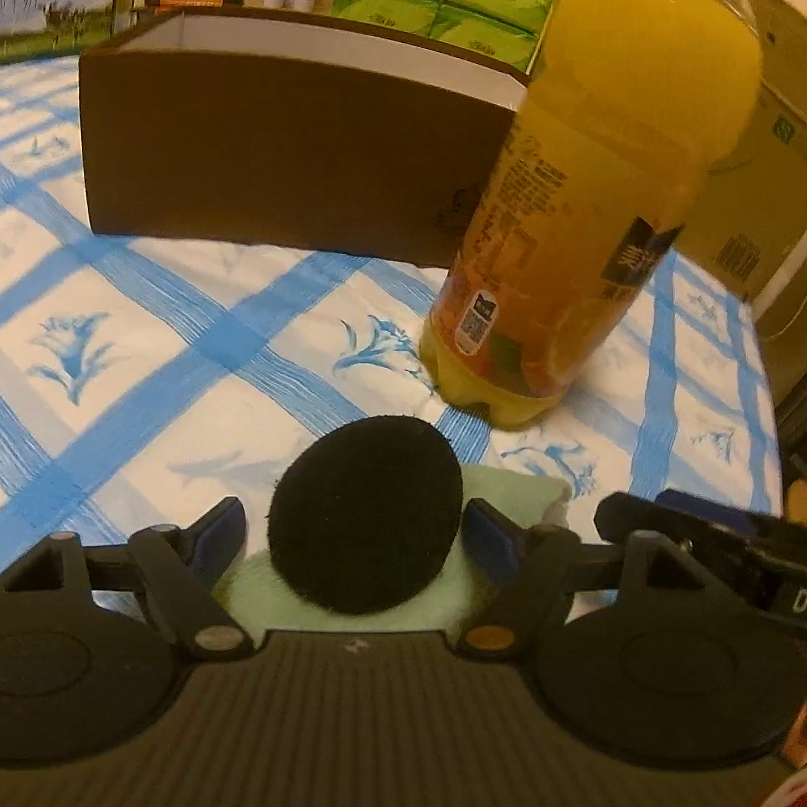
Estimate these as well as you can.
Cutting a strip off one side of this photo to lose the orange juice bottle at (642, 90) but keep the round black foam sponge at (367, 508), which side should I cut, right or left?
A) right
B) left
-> A
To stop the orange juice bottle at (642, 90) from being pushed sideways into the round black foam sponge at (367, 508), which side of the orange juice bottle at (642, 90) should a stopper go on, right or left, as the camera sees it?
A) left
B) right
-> A
